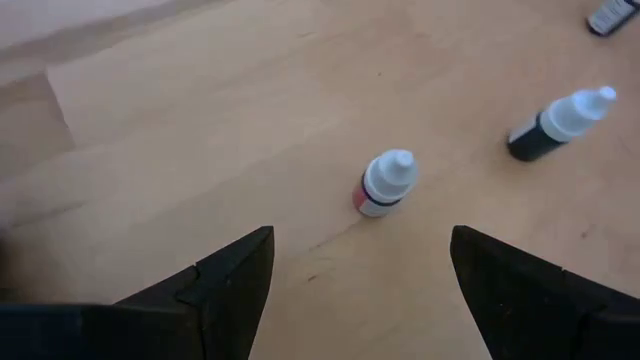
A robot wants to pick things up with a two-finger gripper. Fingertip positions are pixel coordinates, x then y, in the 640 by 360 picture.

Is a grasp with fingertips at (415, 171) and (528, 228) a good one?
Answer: No

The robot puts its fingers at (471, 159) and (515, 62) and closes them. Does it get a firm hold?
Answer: No

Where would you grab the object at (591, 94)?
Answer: [[516, 98], [569, 169]]

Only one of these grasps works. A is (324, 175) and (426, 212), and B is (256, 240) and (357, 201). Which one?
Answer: A

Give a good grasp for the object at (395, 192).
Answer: [[342, 157], [410, 223]]

